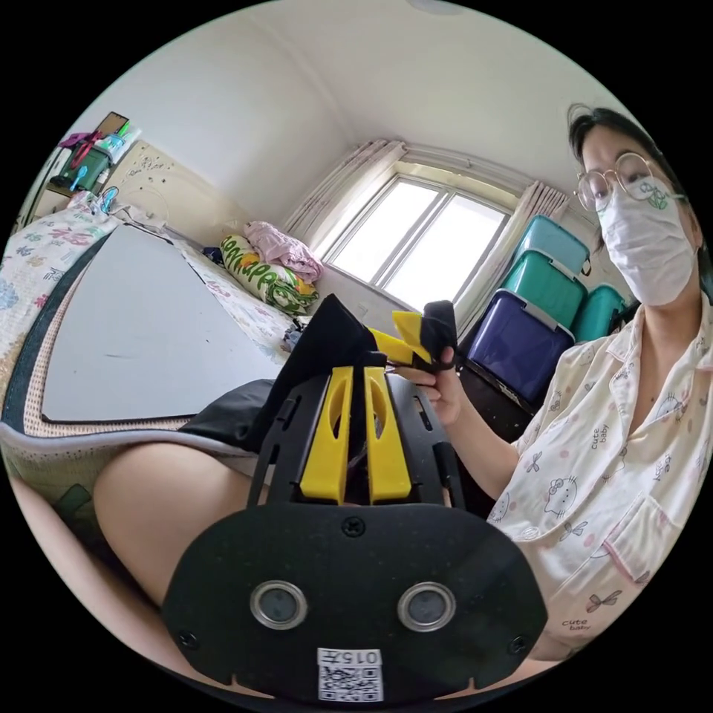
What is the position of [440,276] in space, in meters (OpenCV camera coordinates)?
(1.001, -1.062, 2.311)

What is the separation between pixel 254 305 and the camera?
1.371 m

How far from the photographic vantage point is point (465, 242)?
222.8 centimetres

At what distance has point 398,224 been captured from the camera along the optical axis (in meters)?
2.632

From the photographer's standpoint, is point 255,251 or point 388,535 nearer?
point 388,535

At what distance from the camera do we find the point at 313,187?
8.985 ft

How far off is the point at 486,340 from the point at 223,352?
4.163 ft

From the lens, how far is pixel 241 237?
2136mm

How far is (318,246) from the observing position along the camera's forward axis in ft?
8.482

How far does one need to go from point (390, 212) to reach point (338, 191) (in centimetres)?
86.2

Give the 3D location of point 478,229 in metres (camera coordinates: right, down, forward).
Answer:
(1.607, -1.802, 2.179)

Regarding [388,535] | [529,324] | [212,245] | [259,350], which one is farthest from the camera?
[212,245]

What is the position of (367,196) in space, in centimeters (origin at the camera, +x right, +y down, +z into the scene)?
(13.1, -259.7, 263.3)

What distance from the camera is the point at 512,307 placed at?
1.012 metres

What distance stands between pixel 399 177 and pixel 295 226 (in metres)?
2.009

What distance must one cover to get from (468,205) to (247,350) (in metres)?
3.434

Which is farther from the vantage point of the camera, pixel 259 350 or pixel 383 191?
pixel 383 191

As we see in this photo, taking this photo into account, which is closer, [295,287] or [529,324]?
[529,324]

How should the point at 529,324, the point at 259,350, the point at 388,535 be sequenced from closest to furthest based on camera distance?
the point at 388,535, the point at 259,350, the point at 529,324

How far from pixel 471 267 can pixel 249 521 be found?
110.91 inches

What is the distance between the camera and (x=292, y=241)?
6.569ft

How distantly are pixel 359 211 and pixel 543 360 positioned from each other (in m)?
3.202

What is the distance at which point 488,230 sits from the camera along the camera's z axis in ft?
6.985
